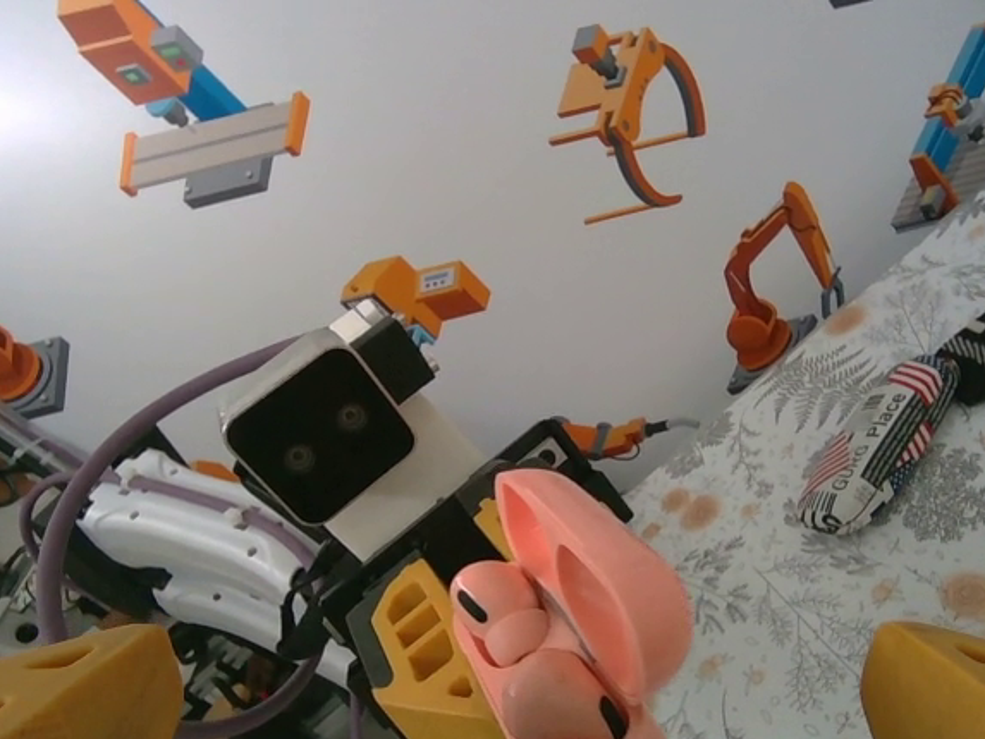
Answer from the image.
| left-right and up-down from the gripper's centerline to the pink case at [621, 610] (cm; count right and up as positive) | [1.4, 0.5] |
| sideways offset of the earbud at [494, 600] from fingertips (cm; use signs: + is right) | -0.5 |
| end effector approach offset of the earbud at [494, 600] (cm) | 3.0 |
